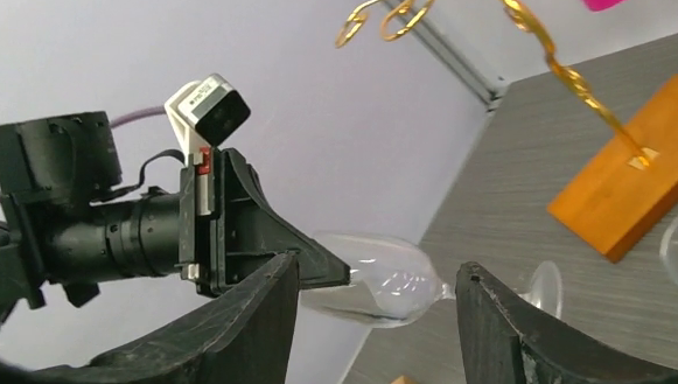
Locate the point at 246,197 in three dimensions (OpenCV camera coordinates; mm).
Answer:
(-61, 4, 346)

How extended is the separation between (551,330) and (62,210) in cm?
35.7

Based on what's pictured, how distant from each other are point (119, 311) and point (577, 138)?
65.8cm

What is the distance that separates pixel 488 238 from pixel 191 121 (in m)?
0.448

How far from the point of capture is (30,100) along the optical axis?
671 millimetres

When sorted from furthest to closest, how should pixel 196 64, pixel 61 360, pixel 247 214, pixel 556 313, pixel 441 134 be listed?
1. pixel 441 134
2. pixel 196 64
3. pixel 61 360
4. pixel 556 313
5. pixel 247 214

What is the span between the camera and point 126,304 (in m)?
0.706

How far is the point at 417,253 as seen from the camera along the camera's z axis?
355 millimetres

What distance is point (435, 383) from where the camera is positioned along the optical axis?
58.7 centimetres

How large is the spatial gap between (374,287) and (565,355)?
26.7 centimetres

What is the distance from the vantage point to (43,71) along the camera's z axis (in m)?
0.677

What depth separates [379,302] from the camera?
33.9 cm

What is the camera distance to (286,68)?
0.810 metres

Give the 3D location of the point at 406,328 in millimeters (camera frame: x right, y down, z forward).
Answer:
(96, 193, 698)

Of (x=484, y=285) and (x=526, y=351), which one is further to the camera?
(x=484, y=285)

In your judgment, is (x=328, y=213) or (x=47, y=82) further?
(x=328, y=213)

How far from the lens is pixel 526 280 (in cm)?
56.7

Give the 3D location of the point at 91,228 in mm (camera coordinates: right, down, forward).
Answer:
(-166, 25, 354)

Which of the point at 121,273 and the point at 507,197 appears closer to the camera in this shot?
the point at 121,273

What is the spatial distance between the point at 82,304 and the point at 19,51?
438mm

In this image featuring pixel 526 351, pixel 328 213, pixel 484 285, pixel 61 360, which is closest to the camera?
pixel 526 351

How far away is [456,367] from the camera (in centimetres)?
57.4

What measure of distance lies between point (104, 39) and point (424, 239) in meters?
0.538
